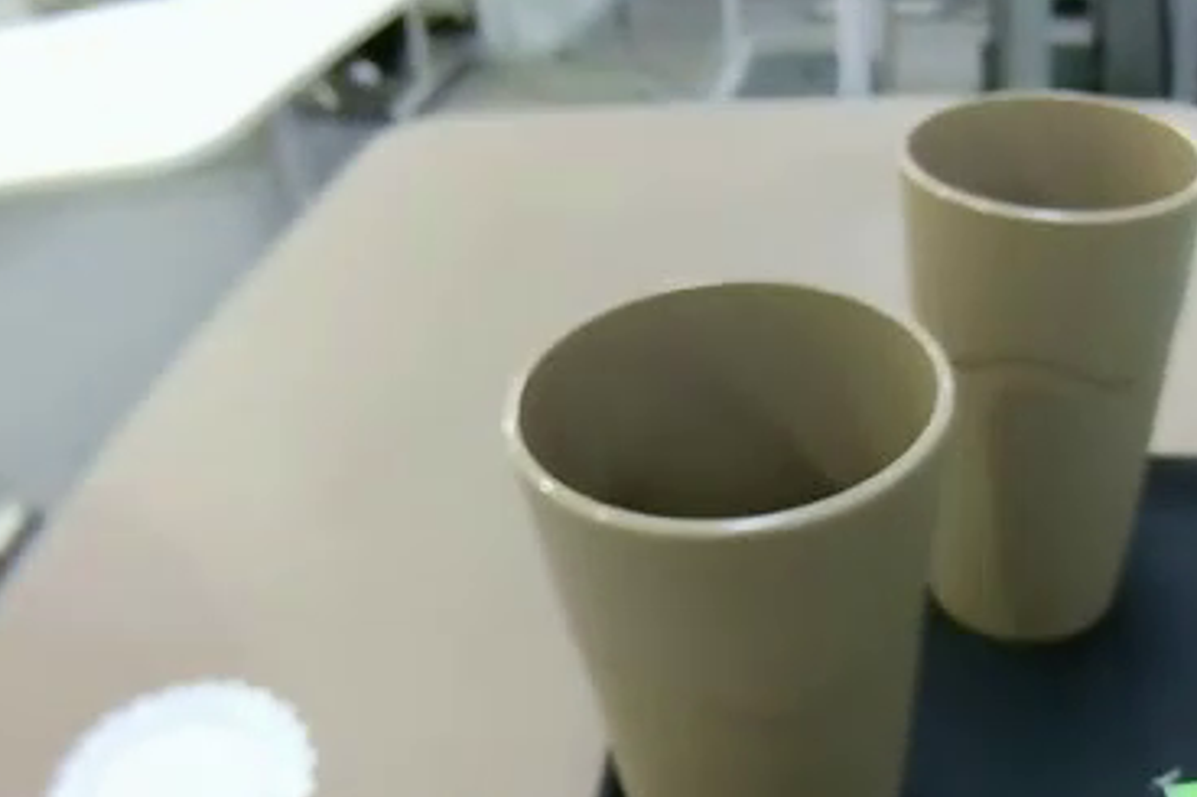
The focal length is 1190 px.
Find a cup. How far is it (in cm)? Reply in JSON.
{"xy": [726, 444], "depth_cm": 28.1}
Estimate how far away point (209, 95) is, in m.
0.994
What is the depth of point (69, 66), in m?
1.195
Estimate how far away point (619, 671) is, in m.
0.232
